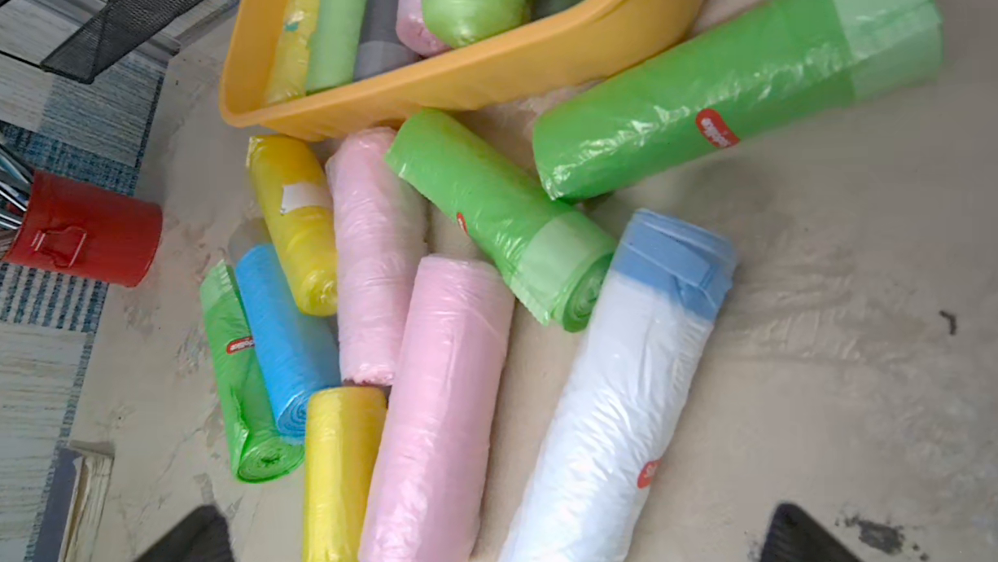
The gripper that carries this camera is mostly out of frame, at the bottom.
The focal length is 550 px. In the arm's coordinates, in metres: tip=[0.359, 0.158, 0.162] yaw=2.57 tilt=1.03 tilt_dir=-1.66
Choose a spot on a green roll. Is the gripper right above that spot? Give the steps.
Green roll: pixel (842, 41)
Spot straight below the gripper: (740, 516)
Offset right in the image ≈ 0.069 m
Offset up in the image ≈ 0.139 m
Image right, in the arm's axes = (cos(yaw), sin(yaw)) = (cos(2.57), sin(2.57)) = (-0.841, 0.541)
Image up, in the arm's axes = (-sin(yaw), cos(yaw)) = (-0.541, -0.841)
Move = offset right × image right + offset up × image up = 0.069 × (-0.841, 0.541) + 0.139 × (-0.541, -0.841) = (-0.133, -0.080) m
New position = tip + move = (0.359, 0.158) + (-0.133, -0.080) = (0.226, 0.078) m
Length of the move = √((-0.133)² + (-0.080)²) = 0.155 m
Lined up (within 0.02 m)? 0.155 ≥ 0.02, so no
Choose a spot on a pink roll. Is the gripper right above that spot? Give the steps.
Pink roll: pixel (430, 471)
Spot straight below the gripper: (740, 516)
Offset right in the image ≈ -0.118 m
Offset up in the image ≈ 0.013 m
Image right, in the arm's axes = (cos(yaw), sin(yaw)) = (cos(2.57), sin(2.57)) = (-0.841, 0.541)
Image up, in the arm's axes = (-sin(yaw), cos(yaw)) = (-0.541, -0.841)
Move = offset right × image right + offset up × image up = -0.118 × (-0.841, 0.541) + 0.013 × (-0.541, -0.841) = (0.092, -0.075) m
New position = tip + move = (0.359, 0.158) + (0.092, -0.075) = (0.451, 0.083) m
Length of the move = √(0.092² + (-0.075)²) = 0.119 m
Lined up (within 0.02 m)? 0.119 ≥ 0.02, so no
